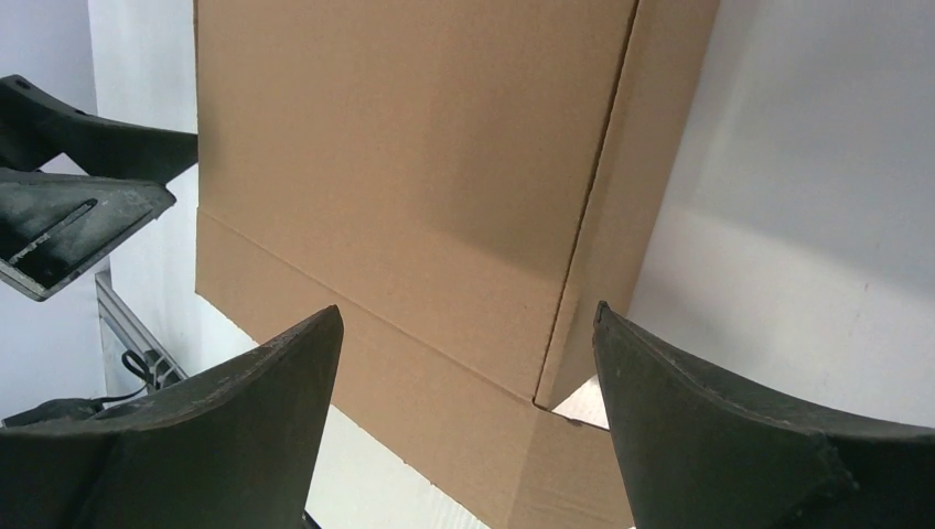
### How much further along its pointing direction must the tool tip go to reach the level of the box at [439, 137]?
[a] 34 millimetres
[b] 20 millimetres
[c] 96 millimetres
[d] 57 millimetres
[d] 57 millimetres

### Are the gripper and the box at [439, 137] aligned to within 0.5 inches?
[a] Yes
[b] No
[b] No

